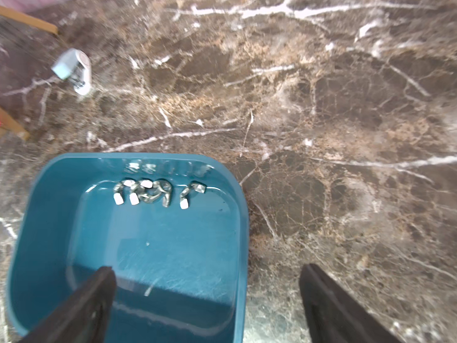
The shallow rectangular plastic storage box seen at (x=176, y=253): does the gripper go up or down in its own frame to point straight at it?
down
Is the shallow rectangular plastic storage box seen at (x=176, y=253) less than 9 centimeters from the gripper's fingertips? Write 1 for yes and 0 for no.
0
